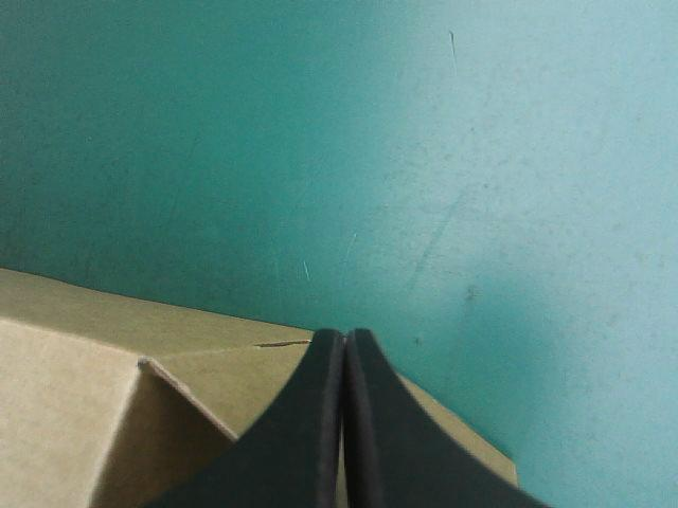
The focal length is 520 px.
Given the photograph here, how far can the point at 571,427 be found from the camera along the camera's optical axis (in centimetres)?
26.4

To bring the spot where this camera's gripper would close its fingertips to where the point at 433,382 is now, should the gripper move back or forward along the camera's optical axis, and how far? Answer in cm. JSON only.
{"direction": "forward", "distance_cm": 16.3}

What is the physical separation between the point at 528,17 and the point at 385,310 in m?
0.181

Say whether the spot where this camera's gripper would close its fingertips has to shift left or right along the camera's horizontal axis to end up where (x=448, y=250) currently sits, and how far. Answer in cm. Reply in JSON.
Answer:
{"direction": "right", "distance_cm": 6.0}

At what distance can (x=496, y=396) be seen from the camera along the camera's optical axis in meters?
0.275

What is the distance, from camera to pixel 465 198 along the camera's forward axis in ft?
0.954

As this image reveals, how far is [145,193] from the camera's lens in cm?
35.4

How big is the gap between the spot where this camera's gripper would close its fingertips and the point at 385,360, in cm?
2.2

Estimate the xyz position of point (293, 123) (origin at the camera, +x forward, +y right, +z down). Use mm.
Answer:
(327, -27, -66)

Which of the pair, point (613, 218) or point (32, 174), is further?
point (32, 174)

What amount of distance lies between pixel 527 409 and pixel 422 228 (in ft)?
0.356

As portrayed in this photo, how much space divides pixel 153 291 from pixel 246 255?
0.070m

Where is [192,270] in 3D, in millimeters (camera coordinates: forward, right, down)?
(337, -93, 26)

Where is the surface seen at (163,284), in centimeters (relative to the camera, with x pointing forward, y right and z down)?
(34.2, -11.3, 3.6)

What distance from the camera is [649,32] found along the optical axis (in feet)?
0.893

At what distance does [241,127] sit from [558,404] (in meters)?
0.243

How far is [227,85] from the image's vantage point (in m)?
0.344

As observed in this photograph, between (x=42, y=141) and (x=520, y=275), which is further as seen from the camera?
(x=42, y=141)

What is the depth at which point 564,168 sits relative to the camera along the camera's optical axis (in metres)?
0.278

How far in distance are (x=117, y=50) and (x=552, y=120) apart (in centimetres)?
29.4

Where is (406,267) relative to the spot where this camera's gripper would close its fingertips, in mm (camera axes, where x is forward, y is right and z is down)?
(174, 37, -11)

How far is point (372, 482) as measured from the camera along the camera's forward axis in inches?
2.55

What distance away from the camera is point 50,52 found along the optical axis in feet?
1.285

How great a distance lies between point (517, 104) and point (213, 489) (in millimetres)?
272
